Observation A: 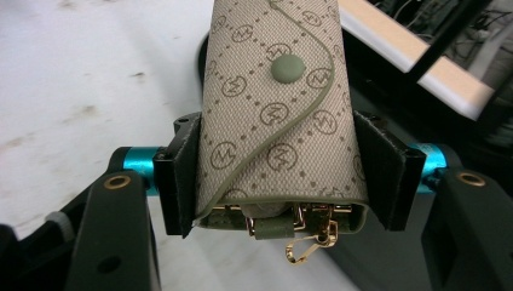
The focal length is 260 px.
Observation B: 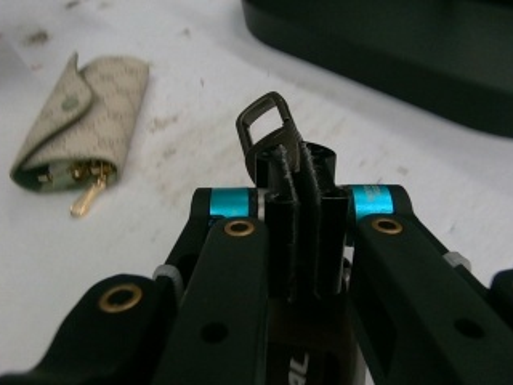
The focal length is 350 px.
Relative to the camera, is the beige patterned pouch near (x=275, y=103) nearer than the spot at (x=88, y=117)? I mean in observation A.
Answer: yes
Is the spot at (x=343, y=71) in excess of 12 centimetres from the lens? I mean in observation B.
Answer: yes
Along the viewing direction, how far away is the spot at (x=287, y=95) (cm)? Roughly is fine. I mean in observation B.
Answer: I'd say 23 centimetres.
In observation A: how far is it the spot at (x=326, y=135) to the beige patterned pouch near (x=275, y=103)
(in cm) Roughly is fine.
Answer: That's roughly 2 centimetres.
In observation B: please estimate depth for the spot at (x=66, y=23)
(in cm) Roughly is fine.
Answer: 36 centimetres.
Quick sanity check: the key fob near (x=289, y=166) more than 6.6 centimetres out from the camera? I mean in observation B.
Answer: yes
